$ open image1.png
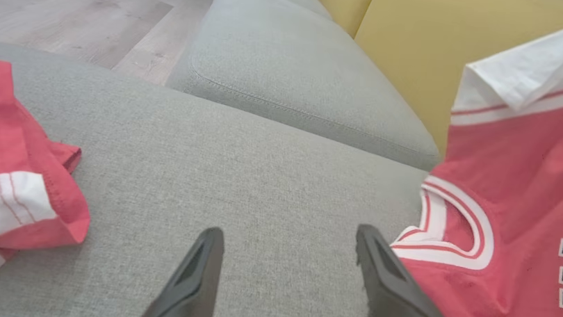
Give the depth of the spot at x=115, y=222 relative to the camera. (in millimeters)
207 millimetres
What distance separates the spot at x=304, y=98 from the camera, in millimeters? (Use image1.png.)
625 millimetres
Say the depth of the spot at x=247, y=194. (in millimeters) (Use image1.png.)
272 millimetres
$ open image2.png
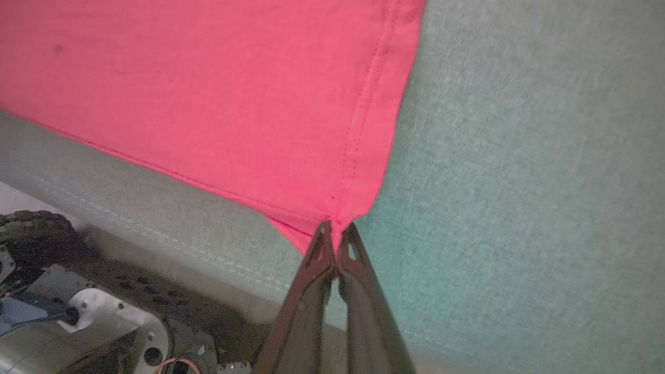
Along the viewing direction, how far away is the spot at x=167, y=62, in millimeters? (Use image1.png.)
1445 millimetres
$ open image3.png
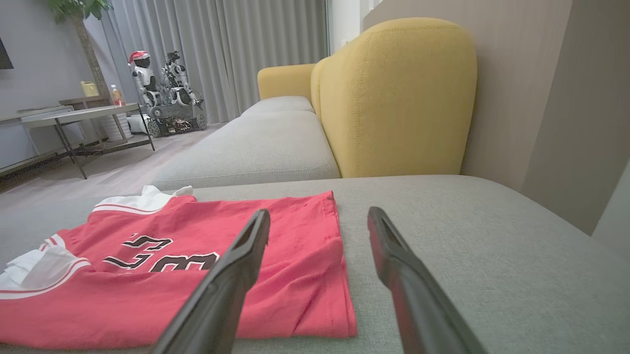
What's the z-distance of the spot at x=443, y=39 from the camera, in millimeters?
510 millimetres
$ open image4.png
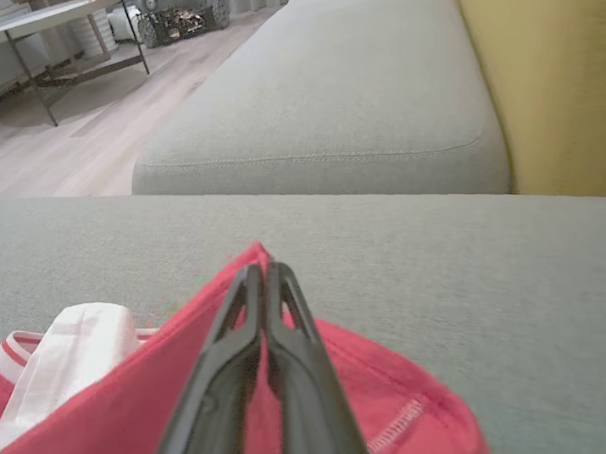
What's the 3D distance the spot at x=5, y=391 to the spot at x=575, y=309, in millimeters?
339 millimetres
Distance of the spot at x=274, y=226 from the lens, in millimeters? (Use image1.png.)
252 millimetres
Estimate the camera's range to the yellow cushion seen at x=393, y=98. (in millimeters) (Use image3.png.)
548 millimetres
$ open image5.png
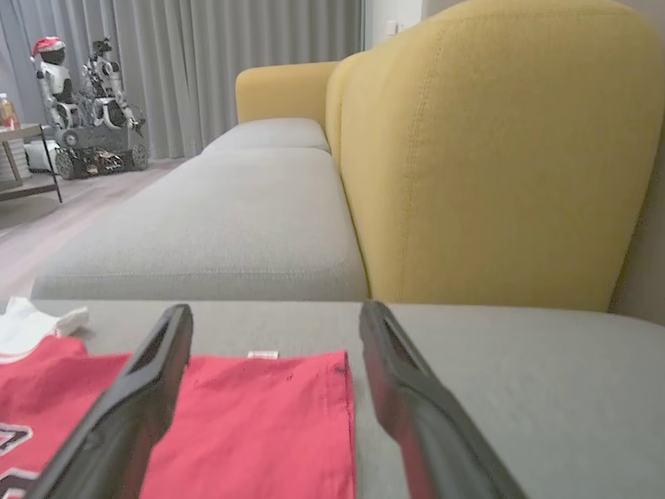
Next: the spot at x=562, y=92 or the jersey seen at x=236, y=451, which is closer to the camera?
the jersey seen at x=236, y=451
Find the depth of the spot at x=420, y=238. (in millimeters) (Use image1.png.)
267 millimetres
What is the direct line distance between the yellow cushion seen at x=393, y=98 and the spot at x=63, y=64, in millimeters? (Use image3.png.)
3747 millimetres
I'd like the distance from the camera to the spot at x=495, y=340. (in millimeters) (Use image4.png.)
248 millimetres
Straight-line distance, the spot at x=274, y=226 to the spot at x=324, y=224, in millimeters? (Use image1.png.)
45 millimetres
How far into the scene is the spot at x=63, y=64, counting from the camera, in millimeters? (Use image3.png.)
2507 millimetres
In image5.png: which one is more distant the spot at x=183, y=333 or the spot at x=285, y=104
the spot at x=285, y=104
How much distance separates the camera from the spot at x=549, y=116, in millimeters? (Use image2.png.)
127 millimetres
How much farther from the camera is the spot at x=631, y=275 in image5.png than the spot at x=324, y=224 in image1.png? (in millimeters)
315 millimetres
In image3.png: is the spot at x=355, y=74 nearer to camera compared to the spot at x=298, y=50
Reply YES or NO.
YES
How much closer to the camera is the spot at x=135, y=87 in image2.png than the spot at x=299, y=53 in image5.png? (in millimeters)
3324 millimetres
